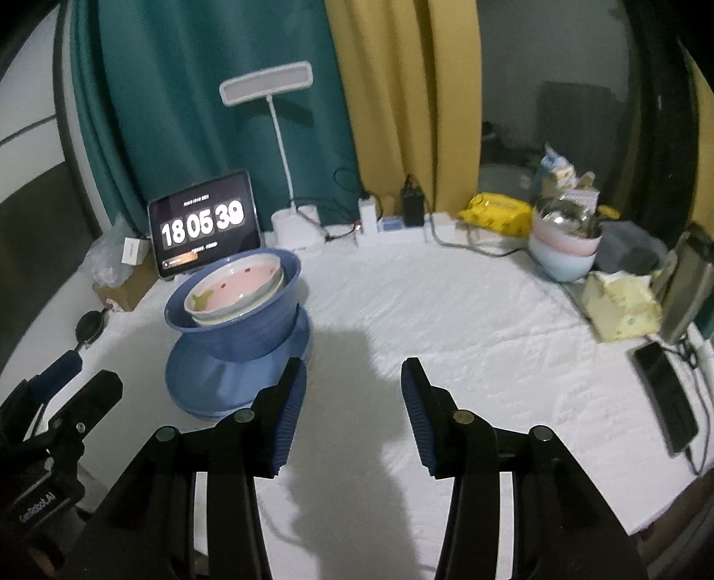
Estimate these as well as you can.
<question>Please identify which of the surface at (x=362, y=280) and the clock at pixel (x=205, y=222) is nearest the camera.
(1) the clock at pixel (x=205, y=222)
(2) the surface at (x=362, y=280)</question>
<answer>2</answer>
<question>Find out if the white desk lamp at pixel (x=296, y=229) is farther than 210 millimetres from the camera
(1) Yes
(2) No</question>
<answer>1</answer>
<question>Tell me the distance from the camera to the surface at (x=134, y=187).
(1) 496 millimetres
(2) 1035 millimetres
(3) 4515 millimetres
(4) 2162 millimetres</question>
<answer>1</answer>
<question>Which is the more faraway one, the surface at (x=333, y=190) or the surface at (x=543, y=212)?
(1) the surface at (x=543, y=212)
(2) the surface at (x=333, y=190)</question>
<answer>2</answer>
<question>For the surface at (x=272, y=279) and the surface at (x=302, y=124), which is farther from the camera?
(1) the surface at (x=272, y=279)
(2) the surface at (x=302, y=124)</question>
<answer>2</answer>
